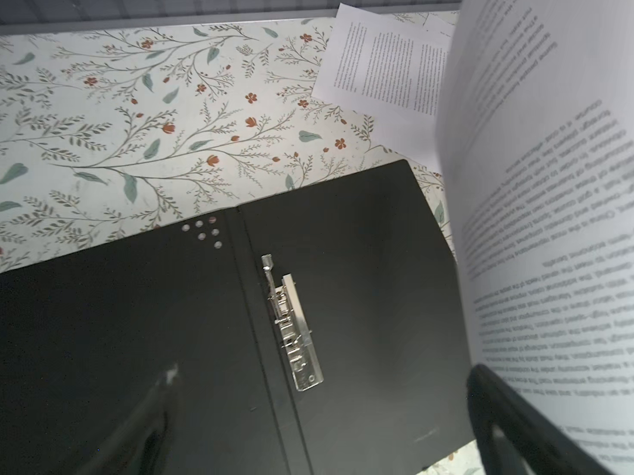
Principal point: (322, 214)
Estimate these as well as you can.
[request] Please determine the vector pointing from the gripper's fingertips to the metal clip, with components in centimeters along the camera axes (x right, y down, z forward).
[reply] (-3.5, 5.4, 21.8)
